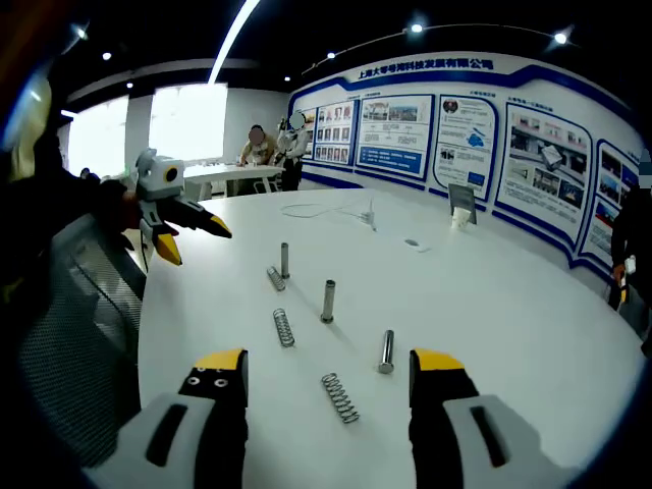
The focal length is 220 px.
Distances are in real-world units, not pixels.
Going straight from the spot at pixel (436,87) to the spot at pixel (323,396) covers 2.71 metres.
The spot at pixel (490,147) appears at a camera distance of 1.43 metres.
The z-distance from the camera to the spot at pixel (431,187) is 2.13 metres.
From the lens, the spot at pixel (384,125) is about 2.39 metres away.
